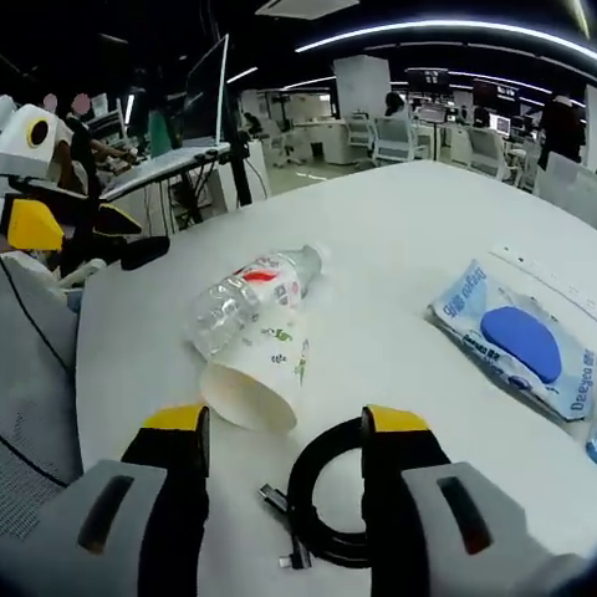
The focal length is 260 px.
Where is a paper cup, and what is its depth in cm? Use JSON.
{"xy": [254, 378], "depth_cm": 13.6}
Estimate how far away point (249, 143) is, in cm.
177.2
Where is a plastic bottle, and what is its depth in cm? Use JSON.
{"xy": [279, 276], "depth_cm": 24.0}
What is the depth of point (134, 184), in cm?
38.5
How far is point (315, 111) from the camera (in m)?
4.442
